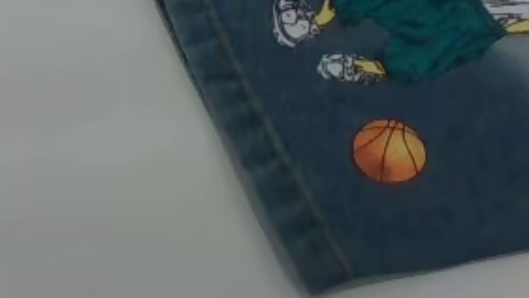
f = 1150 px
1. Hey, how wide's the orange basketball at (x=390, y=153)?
I'd put it at 2.4 centimetres.
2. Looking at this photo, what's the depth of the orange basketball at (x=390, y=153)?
39.9 centimetres from the camera.
